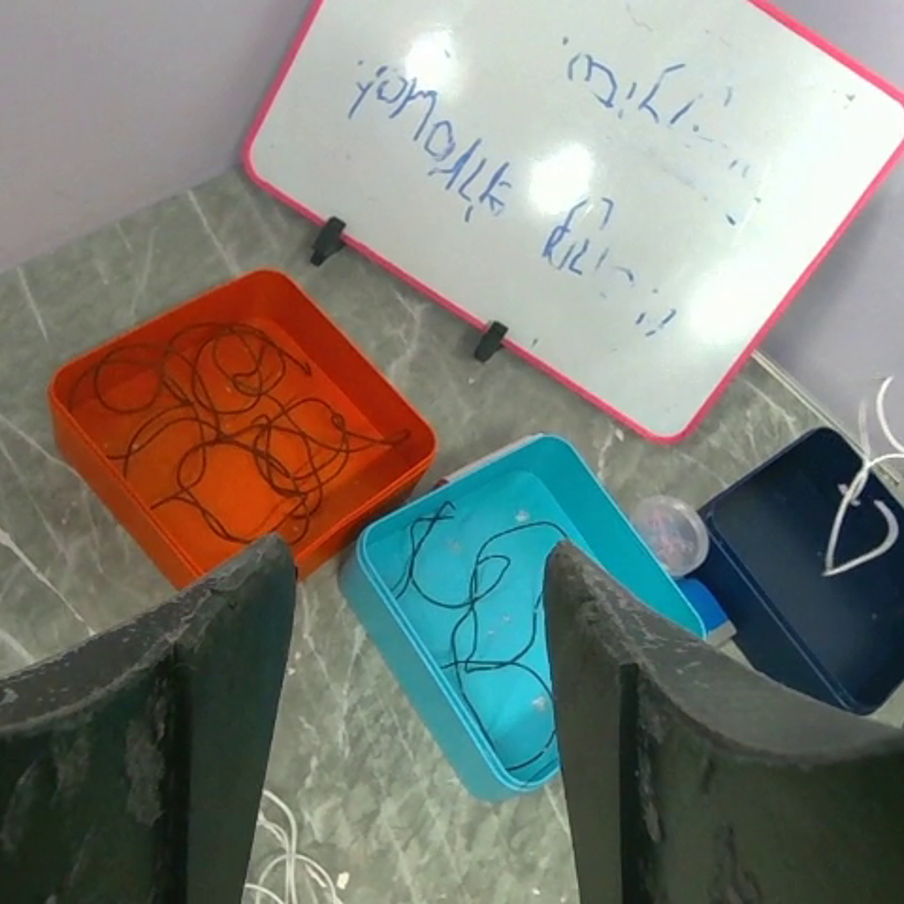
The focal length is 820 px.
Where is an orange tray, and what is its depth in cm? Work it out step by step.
Pixel: (238, 432)
Opposite edges: (125, 525), (344, 337)
Span in the image = √((344 − 125)² + (525 − 337)²) = 289 px
Real span ≈ 19.6 cm
Depth = focal length × real span ÷ span in the image = 820 × 19.6 ÷ 289 = 55.6 cm
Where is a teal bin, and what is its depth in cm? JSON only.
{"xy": [443, 565], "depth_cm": 56.7}
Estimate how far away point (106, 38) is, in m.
0.499
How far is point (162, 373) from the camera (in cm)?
56.0
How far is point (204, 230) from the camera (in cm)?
64.1
